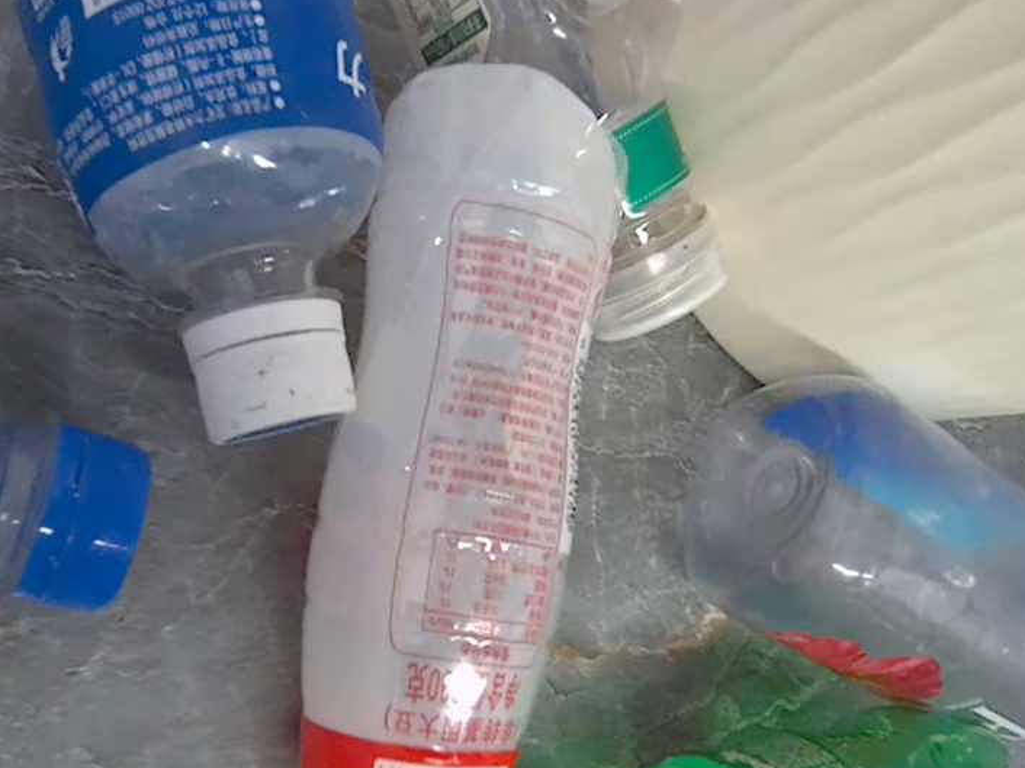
**Question:** The white cap at pixel column 264, row 352 would fall on which page of a book spread, left or right, if the image is printed as-is?
**Answer:** left

**Question:** In a per-half count of items, which half's total, left or right, does the white cap at pixel column 264, row 352 not add to?
**Answer:** right

